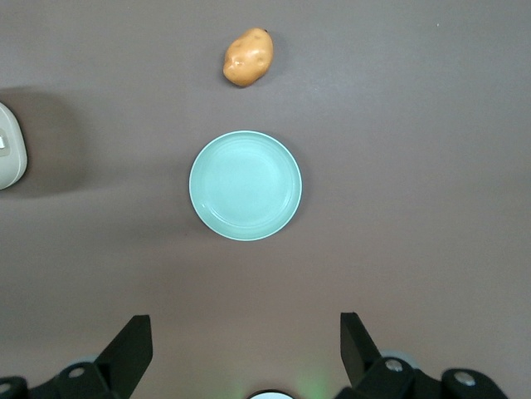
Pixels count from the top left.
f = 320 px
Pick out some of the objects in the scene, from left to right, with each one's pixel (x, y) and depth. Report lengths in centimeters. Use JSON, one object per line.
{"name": "white plastic object", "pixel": [13, 157], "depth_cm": 51.8}
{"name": "turquoise plate", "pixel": [245, 185], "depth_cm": 57.9}
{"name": "brown potato", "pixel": [248, 58], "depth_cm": 48.7}

